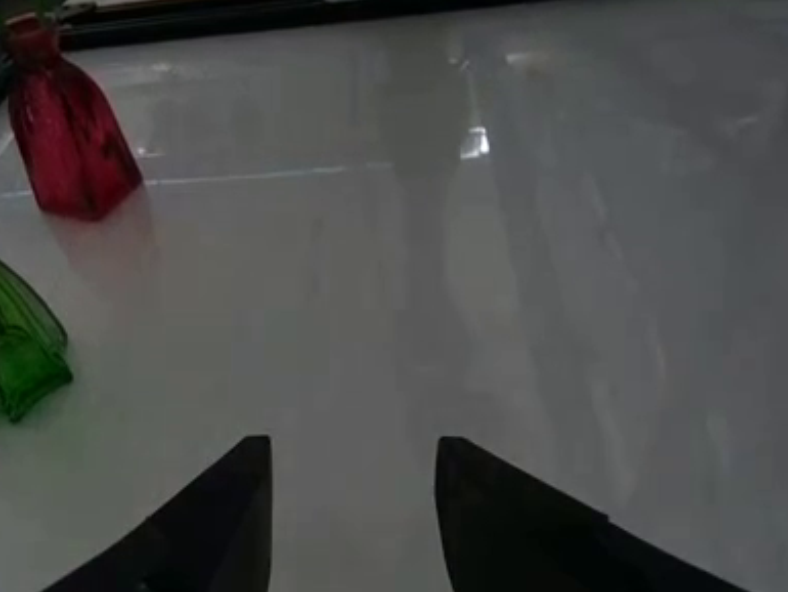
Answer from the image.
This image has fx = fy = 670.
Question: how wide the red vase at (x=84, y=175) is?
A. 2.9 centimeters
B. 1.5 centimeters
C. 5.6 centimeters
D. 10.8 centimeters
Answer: C. 5.6 centimeters

